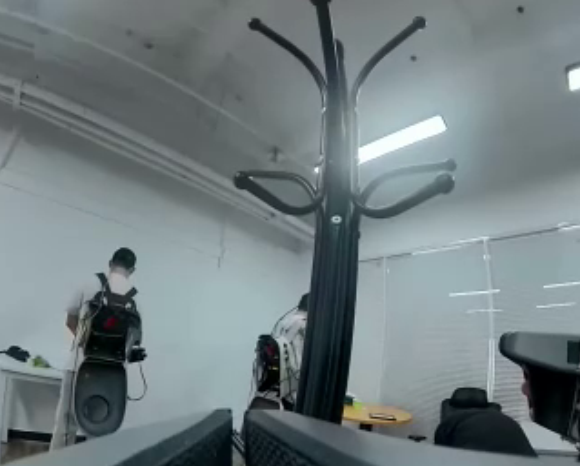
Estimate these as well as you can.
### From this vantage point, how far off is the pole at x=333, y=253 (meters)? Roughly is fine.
0.33 meters

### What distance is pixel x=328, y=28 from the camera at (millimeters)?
271 millimeters

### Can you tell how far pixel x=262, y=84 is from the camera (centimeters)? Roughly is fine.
296 centimeters

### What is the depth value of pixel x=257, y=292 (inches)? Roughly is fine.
139 inches

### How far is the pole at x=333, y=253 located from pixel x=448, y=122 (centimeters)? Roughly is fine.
354 centimeters

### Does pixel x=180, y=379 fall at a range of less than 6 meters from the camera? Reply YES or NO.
YES

